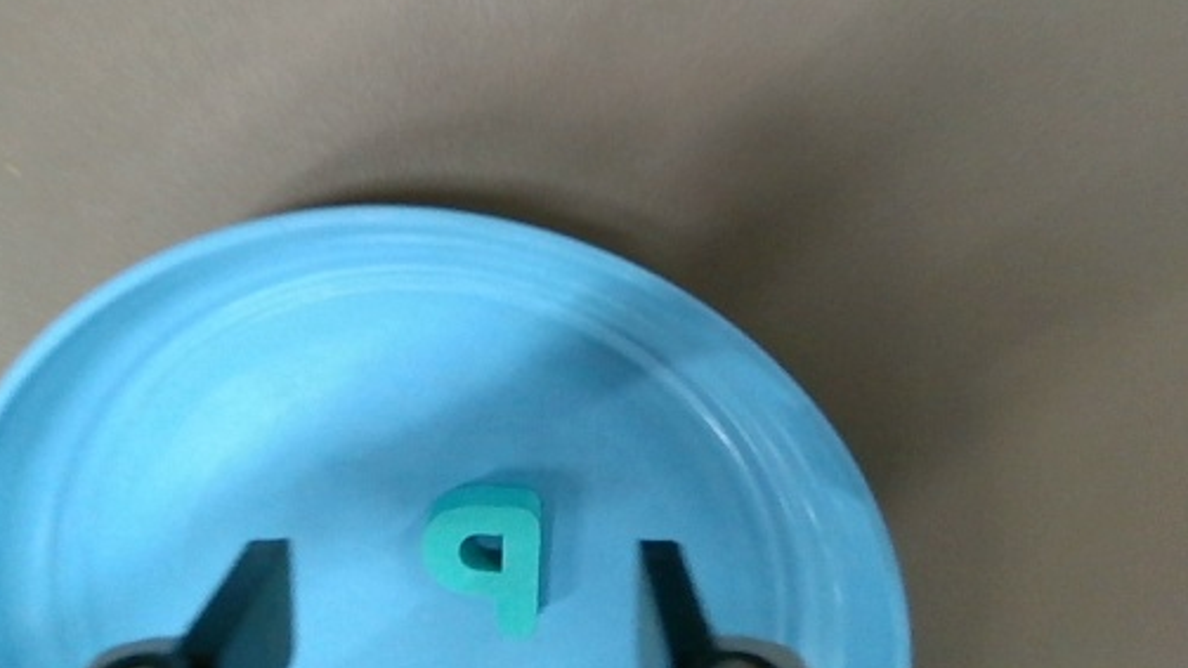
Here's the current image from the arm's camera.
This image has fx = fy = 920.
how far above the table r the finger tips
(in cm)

3.7 cm.

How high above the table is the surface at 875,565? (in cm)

2.0 cm.

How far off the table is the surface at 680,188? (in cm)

0.0 cm.

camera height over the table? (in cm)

18.3 cm.

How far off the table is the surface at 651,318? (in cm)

1.6 cm.

